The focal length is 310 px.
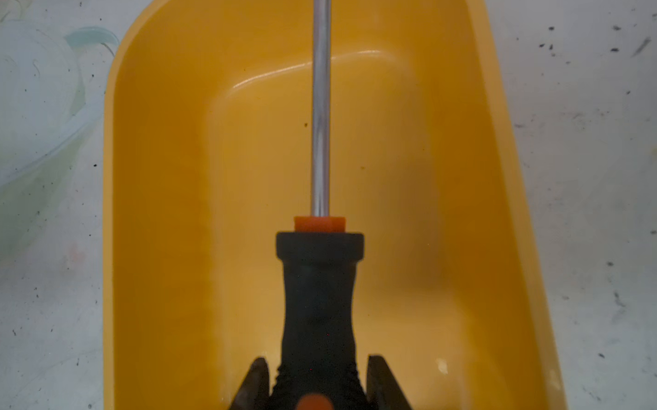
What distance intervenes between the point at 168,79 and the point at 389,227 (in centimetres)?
14.0

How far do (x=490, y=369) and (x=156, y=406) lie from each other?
6.00 inches

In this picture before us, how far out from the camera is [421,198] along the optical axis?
16.9 cm

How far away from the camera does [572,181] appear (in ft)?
0.515

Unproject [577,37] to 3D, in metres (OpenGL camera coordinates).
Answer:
(0.129, 0.082, -0.162)

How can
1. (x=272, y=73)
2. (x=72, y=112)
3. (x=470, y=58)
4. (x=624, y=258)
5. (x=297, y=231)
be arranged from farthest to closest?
(x=72, y=112) → (x=272, y=73) → (x=624, y=258) → (x=470, y=58) → (x=297, y=231)

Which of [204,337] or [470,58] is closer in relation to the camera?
[470,58]

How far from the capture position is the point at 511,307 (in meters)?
0.115

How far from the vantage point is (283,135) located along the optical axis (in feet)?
0.615

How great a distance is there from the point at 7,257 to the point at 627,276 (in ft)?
1.285

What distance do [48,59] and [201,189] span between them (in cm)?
18.8

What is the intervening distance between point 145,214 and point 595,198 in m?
0.219

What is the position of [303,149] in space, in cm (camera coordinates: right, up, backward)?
(-1.5, 3.1, -18.4)

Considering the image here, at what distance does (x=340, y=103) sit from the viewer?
182 mm

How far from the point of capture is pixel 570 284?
154mm

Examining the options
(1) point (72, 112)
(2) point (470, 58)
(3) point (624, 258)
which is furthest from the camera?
(1) point (72, 112)

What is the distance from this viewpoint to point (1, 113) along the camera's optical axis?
0.245 m

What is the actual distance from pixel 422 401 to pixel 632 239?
4.85 inches

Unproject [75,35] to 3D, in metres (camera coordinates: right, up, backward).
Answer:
(-0.201, 0.127, -0.236)

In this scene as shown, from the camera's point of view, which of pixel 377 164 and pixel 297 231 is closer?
pixel 297 231

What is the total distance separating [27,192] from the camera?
0.231 meters

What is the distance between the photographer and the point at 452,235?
16.1cm

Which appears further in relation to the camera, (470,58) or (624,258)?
(624,258)
